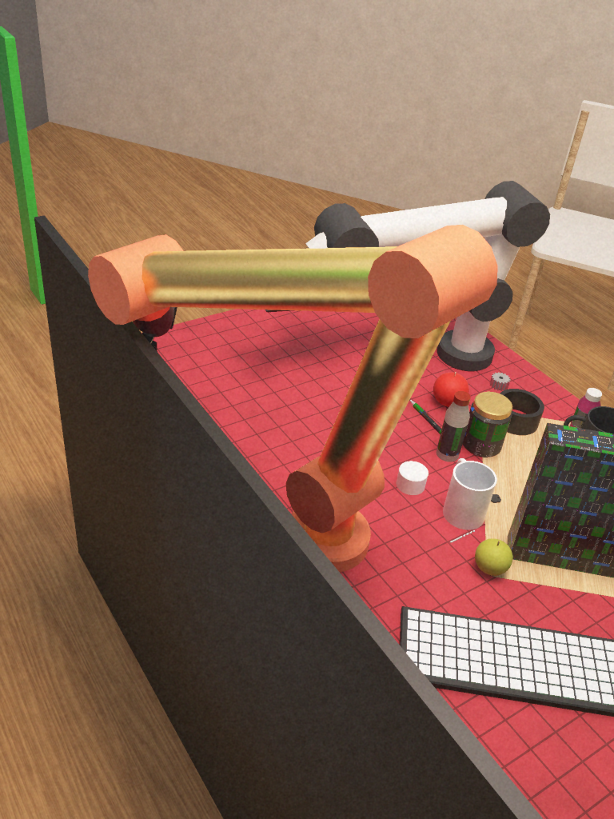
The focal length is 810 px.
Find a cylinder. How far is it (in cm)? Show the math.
Pixel: (412, 477)
Opposite edges: (408, 493), (416, 461)
Size in the image = √((416 - 408)² + (493 - 461)²) = 33 px
True size ≈ 6.2 cm
Depth = focal length × true size / size in the image = 810 × 6.2 / 33 = 152.2 cm
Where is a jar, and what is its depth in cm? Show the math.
Pixel: (488, 424)
Opposite edges: (478, 455), (496, 393)
Size in the image = √((496 - 478)² + (455 - 393)²) = 65 px
True size ≈ 12.6 cm
Depth = focal length × true size / size in the image = 810 × 12.6 / 65 = 157.0 cm
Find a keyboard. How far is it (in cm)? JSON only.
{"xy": [511, 661], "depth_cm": 120.6}
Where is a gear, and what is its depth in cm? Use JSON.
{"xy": [500, 381], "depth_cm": 176.1}
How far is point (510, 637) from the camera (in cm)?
123.9
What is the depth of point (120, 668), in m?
1.881
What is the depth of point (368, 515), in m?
1.440
